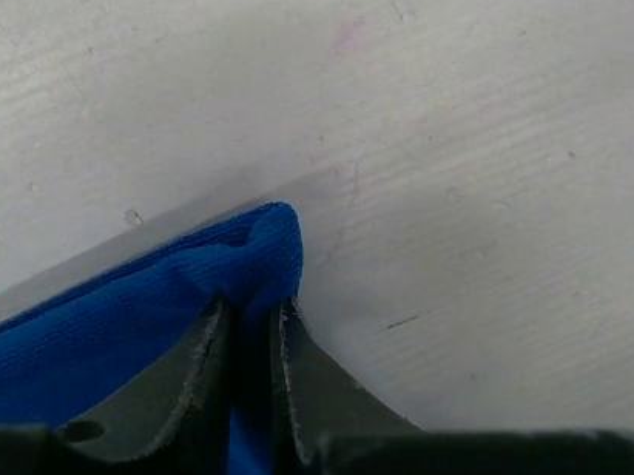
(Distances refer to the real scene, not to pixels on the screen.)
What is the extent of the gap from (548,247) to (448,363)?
0.148 ft

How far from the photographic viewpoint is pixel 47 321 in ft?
0.53

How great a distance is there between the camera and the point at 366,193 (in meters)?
0.17

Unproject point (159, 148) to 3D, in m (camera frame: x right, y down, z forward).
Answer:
(-0.042, -0.024, 0.157)

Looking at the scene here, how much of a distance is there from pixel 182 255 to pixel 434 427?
9.8 centimetres

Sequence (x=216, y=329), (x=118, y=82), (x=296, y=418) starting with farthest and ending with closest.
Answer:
1. (x=118, y=82)
2. (x=216, y=329)
3. (x=296, y=418)

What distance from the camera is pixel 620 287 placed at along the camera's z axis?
0.18 metres

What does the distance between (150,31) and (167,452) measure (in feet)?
0.38

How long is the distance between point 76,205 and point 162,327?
0.04 m

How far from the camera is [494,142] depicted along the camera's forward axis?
16.5 cm

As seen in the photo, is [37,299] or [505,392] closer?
[37,299]

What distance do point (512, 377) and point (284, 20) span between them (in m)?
0.12

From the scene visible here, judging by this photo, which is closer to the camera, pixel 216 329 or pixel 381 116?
pixel 216 329

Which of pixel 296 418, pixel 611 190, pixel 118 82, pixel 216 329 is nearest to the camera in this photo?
pixel 296 418

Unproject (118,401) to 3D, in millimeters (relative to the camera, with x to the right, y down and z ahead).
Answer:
(-28, 23, 83)

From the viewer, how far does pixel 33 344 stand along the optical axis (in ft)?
0.53

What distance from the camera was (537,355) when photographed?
0.616 ft

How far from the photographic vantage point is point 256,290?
148 millimetres

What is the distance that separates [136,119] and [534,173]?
0.11 metres

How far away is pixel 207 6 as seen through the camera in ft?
0.48

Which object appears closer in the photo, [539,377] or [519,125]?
[519,125]

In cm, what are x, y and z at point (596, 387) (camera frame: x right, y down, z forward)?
(8.7, 4.7, 19.3)

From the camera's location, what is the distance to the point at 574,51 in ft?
0.52
